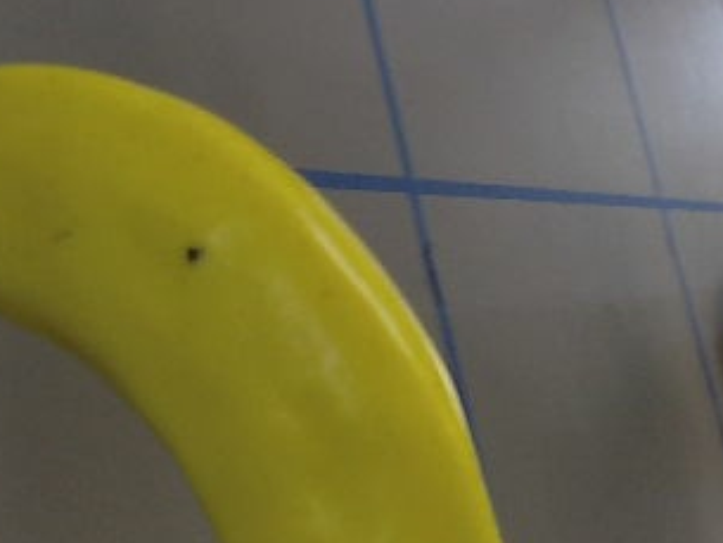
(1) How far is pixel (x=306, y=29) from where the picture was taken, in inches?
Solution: It's about 21.2 inches away.
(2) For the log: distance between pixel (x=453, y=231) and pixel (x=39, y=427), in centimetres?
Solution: Looks like 27.1 centimetres.
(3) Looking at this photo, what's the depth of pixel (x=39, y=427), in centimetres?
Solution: 37.3 centimetres or so.
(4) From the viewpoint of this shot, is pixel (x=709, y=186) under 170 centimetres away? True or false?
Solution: True.
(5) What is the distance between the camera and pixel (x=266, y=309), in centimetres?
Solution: It's 13.3 centimetres away.
